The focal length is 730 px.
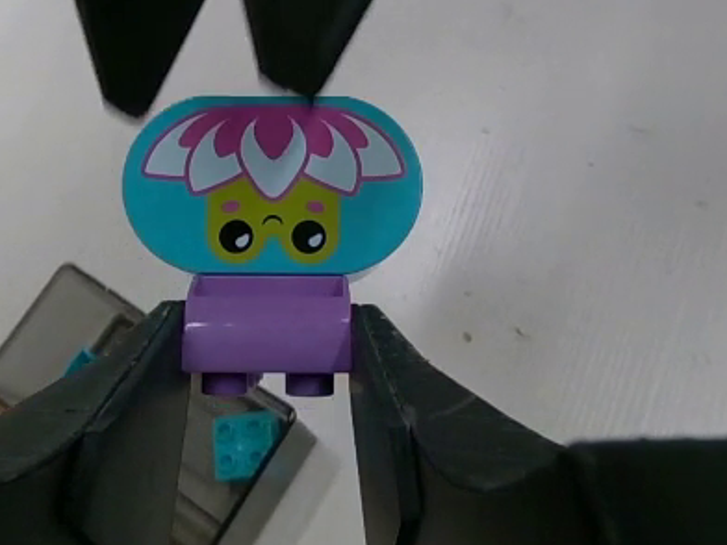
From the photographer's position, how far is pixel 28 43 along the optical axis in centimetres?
54.0

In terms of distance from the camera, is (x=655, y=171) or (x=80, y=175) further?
(x=80, y=175)

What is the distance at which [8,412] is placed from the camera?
8.8 centimetres

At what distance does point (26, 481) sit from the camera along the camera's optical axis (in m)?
0.062

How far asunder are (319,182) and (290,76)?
0.031 metres

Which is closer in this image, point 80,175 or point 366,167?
point 366,167

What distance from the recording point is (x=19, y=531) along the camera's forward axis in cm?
5.9

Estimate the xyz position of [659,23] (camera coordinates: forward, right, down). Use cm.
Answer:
(44.9, 17.8, -15.2)

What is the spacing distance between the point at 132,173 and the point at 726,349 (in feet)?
1.061

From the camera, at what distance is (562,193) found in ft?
1.371

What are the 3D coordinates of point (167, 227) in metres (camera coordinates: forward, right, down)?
(0.148, -0.041, -0.009)

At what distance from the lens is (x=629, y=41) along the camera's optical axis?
44.8 centimetres

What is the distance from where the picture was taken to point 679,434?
1.200 feet

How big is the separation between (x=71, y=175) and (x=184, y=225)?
1.241 feet

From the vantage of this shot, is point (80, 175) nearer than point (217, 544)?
No

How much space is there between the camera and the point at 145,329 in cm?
12.5

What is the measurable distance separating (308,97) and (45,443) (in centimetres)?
7.5
